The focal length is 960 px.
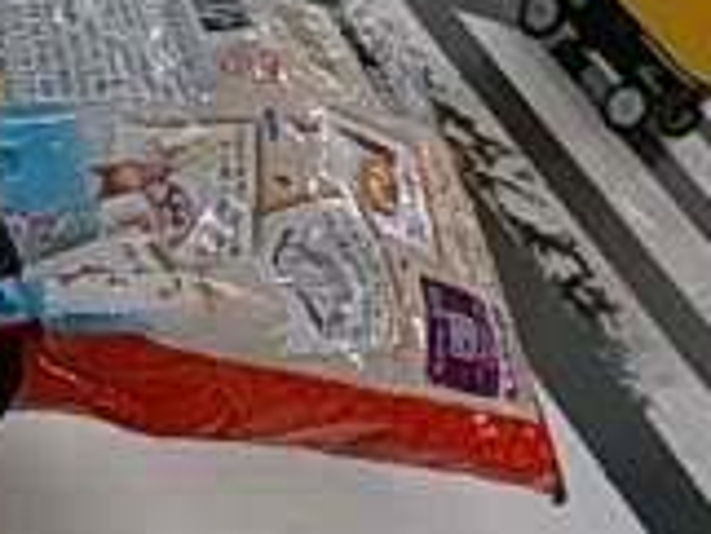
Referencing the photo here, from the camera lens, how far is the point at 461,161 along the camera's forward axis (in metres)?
2.631

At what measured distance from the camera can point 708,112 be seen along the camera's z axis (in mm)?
4853

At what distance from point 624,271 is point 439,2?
49.59 inches

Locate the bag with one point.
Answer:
(183, 187)

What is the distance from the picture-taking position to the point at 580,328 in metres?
2.381

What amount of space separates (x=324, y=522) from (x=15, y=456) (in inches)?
4.71

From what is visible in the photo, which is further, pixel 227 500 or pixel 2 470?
pixel 227 500

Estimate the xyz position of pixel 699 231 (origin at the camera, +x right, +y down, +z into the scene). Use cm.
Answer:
(122.4, -12.3, 347.6)

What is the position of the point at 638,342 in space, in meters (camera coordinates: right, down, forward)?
(0.736, 0.199, 2.530)

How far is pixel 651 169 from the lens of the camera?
3.630 metres

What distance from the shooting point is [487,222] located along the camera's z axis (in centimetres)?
247.3

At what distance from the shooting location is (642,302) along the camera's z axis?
2727 mm

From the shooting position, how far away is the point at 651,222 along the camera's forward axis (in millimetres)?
3222

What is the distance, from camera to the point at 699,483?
2.218m

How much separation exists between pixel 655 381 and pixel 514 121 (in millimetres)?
1036

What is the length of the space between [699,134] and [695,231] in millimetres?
1116
